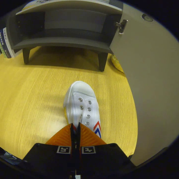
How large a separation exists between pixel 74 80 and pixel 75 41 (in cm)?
14.5

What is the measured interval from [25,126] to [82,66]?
312 mm

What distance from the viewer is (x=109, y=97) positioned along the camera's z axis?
0.260 meters

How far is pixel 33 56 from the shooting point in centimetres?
30.1

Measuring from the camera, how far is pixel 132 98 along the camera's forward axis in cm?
28.1

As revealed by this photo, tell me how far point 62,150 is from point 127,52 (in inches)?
7.81

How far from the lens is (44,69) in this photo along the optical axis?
0.265 metres

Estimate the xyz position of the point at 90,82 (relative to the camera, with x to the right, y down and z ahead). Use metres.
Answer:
(0.004, -0.026, 0.275)

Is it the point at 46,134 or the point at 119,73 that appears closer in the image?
the point at 46,134

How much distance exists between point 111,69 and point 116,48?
0.177m

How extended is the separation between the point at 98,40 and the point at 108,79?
168mm

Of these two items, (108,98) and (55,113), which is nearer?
(55,113)

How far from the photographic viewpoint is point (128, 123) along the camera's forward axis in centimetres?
21.9

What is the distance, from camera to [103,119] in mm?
211

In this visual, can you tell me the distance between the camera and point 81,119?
14.8cm

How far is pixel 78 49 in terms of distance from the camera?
398 millimetres

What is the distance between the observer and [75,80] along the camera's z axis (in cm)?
26.7

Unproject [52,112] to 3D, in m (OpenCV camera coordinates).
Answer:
(-0.096, 0.069, 0.190)

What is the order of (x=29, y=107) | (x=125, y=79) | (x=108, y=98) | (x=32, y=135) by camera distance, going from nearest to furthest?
(x=32, y=135) → (x=29, y=107) → (x=108, y=98) → (x=125, y=79)

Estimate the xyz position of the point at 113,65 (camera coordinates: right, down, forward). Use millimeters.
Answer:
(122, -135, 373)

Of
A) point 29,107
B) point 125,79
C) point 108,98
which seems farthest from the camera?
point 125,79

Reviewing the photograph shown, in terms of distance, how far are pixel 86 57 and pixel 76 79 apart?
0.539 feet

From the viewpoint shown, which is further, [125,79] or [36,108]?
[125,79]
